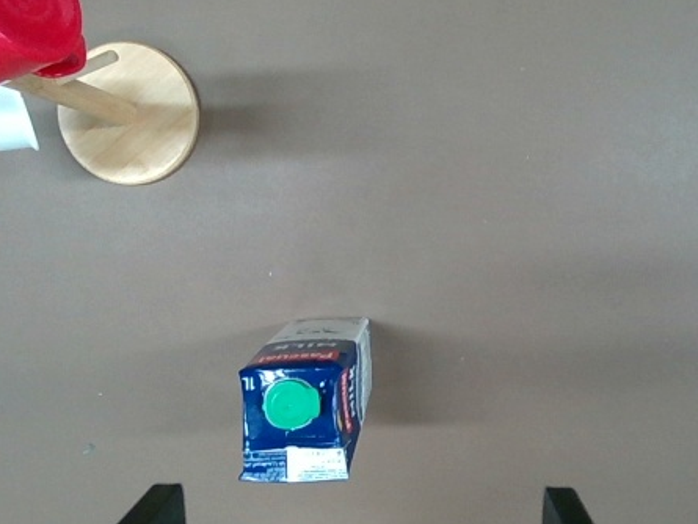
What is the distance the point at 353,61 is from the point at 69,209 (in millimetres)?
297

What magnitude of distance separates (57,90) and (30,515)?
430 millimetres

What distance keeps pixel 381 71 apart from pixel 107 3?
0.831 feet

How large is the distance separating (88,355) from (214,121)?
0.833 ft

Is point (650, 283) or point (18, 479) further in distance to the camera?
point (18, 479)

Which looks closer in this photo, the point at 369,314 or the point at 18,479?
the point at 369,314

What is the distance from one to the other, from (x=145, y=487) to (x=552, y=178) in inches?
19.51

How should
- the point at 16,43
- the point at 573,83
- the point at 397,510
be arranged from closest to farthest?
the point at 16,43
the point at 573,83
the point at 397,510

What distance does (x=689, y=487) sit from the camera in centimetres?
56.1

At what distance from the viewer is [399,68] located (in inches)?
21.90

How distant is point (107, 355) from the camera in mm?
600

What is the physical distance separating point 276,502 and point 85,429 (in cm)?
20.0

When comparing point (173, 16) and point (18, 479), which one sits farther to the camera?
point (18, 479)

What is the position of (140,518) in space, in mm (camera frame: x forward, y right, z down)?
(133, -45, 56)

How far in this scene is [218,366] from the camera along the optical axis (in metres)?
0.592

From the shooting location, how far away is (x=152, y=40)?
1.882ft

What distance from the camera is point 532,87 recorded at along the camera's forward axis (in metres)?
0.547

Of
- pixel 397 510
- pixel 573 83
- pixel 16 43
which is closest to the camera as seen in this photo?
pixel 16 43

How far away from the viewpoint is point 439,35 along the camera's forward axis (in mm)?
551

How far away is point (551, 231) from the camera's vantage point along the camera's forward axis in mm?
554

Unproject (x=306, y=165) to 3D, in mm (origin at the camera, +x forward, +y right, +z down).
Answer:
(570, -38, -88)

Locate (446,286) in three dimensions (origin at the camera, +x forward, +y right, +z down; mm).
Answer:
(567, 92, 23)

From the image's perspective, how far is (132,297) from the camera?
59.4 cm
